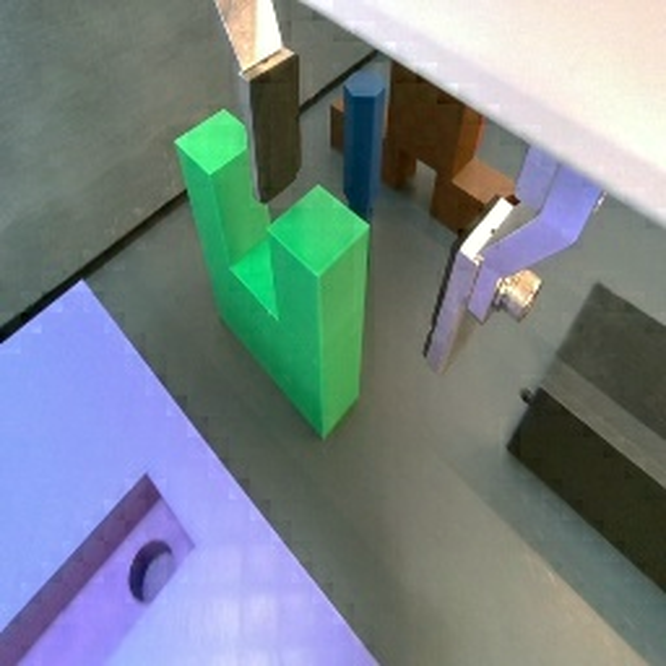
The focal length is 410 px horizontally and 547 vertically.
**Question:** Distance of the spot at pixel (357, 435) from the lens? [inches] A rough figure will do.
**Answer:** 9 in

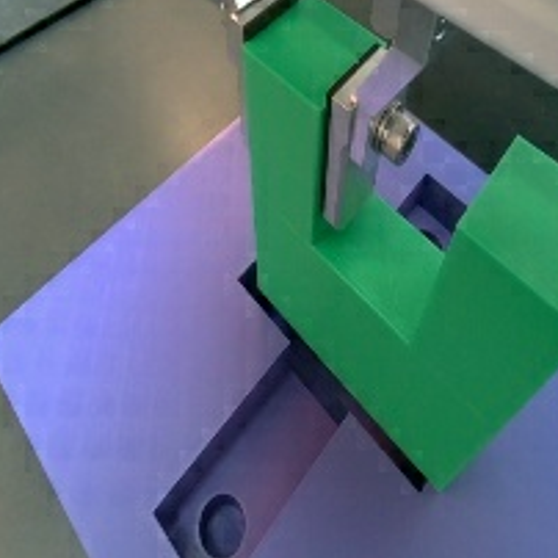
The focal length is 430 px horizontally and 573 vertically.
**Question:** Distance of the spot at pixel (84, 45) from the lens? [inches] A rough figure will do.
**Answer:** 14 in

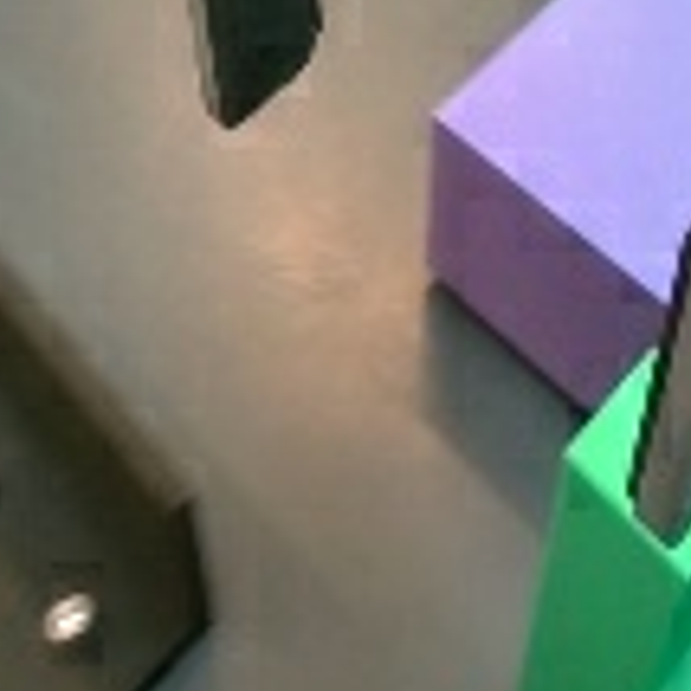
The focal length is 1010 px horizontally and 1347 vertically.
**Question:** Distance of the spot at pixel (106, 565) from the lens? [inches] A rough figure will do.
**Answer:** 11 in

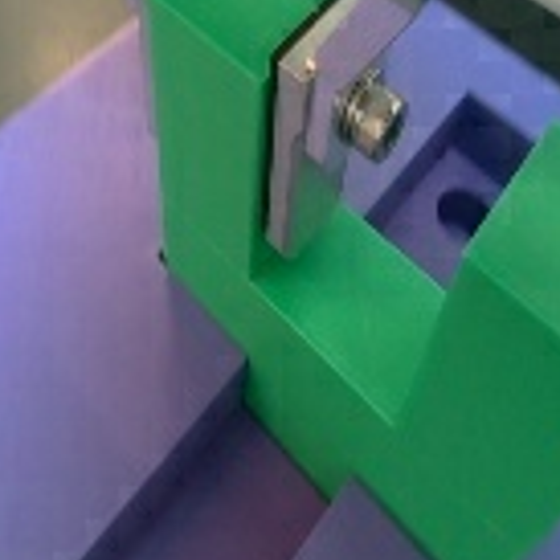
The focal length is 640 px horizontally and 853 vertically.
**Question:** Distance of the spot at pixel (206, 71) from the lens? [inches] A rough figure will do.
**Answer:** 5 in

